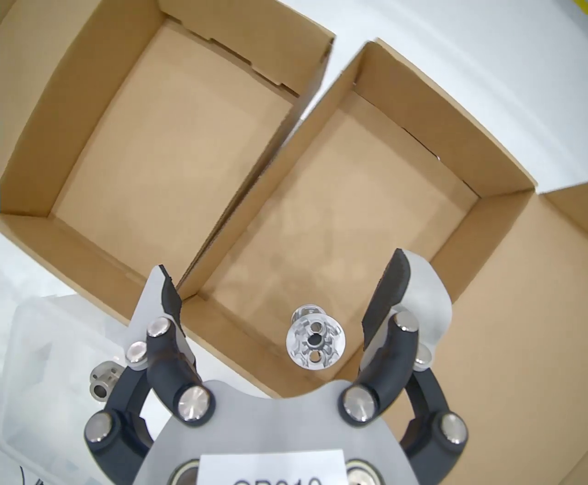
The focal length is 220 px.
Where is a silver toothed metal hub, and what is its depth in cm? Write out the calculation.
Location: (314, 341)
Edge pixels: (307, 368), (324, 311)
Apparent span = sqrt((324 - 307)^2 + (368 - 311)^2) = 59 px
Real span ≈ 5.5 cm
Distance = focal length * real span / apparent span = 220 * 5.5 / 59 = 20.5 cm
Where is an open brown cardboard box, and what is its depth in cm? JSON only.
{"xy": [349, 206], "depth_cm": 26.4}
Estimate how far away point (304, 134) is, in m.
0.225
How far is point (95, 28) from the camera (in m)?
0.191
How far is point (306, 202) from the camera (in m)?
0.264
